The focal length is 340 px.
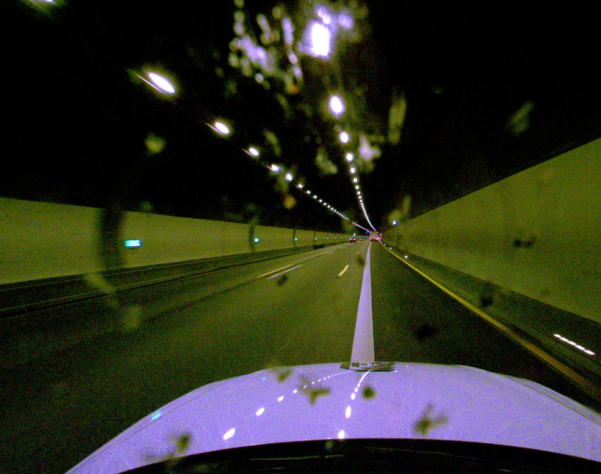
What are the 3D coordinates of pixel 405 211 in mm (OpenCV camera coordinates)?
(9940, -2388, 30019)

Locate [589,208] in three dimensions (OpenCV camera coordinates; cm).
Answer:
(507, -49, 505)

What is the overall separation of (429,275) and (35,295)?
11.4m

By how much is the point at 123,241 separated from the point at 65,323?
13583 mm

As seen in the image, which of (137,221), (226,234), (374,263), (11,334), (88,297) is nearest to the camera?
(11,334)

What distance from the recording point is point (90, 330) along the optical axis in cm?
632

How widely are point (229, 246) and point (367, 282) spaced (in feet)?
75.1

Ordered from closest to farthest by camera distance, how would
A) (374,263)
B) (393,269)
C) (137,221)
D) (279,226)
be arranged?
(393,269) → (374,263) → (137,221) → (279,226)

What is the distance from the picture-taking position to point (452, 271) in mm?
12585

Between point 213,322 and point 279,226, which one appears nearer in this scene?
point 213,322

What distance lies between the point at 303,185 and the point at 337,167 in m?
8.35

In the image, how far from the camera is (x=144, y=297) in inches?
378

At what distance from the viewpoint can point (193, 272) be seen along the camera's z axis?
49.6 ft

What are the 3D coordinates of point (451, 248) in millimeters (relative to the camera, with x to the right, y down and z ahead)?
(7063, 553, 14536)

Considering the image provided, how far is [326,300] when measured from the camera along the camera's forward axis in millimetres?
8280

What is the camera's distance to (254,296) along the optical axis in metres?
9.06

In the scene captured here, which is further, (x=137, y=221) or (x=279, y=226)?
(x=279, y=226)

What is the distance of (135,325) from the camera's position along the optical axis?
21.2 ft

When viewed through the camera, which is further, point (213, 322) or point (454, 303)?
point (454, 303)

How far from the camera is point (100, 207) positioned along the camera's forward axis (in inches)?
704

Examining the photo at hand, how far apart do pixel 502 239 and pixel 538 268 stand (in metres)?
2.37

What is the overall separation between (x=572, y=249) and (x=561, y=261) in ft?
1.29

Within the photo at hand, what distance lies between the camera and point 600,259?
15.5 feet
